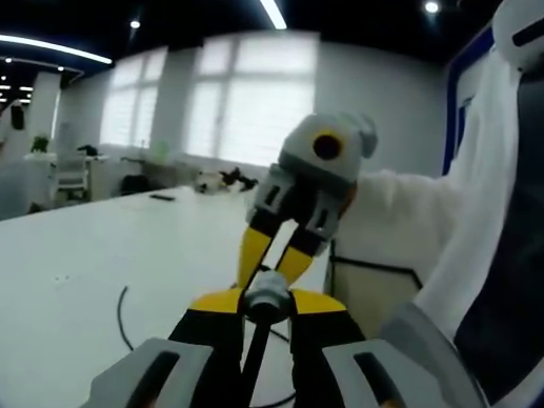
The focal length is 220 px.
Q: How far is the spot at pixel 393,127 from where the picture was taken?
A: The photo places the spot at pixel 393,127 at a depth of 2.05 m.
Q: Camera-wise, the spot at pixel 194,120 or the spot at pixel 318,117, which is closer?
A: Out of the spot at pixel 194,120 and the spot at pixel 318,117, closest to the camera is the spot at pixel 318,117.
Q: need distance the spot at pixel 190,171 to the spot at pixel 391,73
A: The segment joining the spot at pixel 190,171 and the spot at pixel 391,73 has a length of 2.60 m.
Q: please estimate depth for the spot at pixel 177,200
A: The camera is separated from the spot at pixel 177,200 by 1.31 m.
